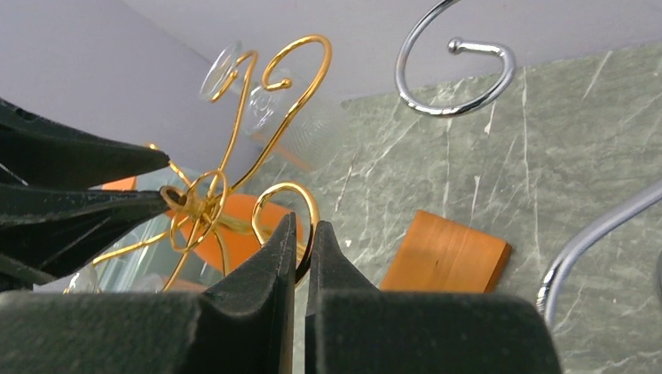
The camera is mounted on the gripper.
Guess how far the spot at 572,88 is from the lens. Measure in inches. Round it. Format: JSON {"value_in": 18}
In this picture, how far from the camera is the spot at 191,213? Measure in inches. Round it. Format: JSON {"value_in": 9}
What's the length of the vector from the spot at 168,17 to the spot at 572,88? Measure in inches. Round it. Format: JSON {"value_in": 26}
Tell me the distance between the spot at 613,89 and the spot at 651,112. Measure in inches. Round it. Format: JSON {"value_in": 2}
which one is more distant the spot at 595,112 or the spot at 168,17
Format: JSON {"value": "spot at 168,17"}
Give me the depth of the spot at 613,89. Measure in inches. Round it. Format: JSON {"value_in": 17}
